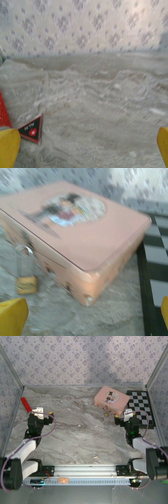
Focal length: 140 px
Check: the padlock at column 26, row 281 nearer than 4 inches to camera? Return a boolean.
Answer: false
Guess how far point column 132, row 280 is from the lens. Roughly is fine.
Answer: 10 inches
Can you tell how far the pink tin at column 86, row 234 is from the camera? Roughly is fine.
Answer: 8 inches
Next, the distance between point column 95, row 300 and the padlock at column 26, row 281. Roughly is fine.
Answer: 4 inches
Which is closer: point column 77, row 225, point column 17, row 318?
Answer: point column 17, row 318
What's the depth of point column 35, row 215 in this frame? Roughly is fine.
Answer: 9 inches
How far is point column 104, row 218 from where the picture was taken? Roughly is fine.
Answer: 9 inches
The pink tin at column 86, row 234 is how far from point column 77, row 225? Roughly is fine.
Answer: 1 inch
